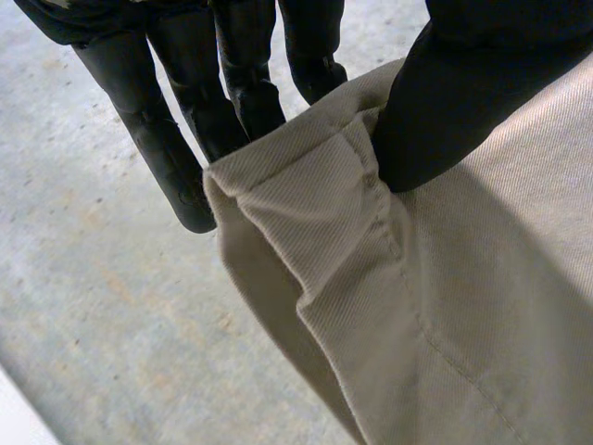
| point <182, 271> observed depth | 66.8 cm. |
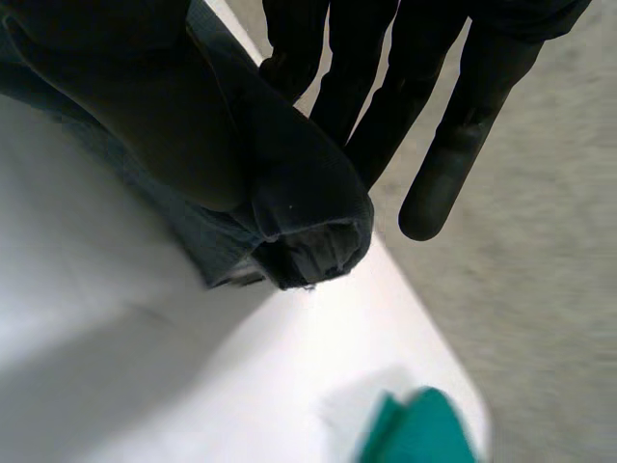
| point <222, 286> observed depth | 36.6 cm. |
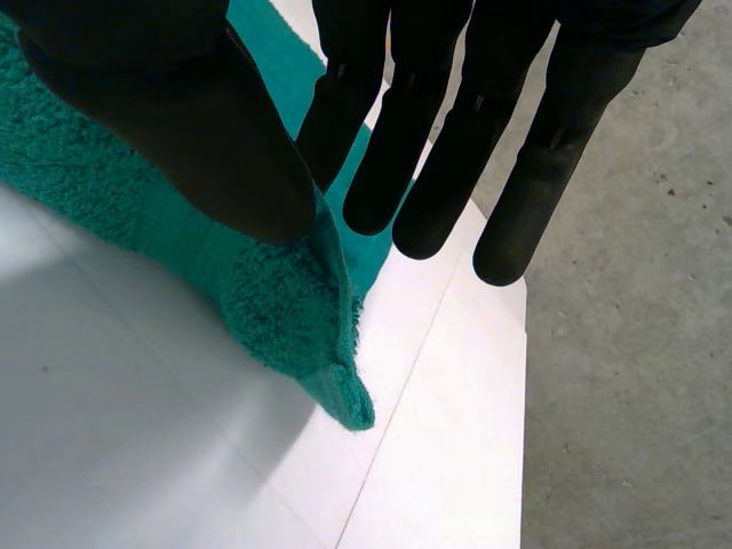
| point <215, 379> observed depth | 18.0 cm. |
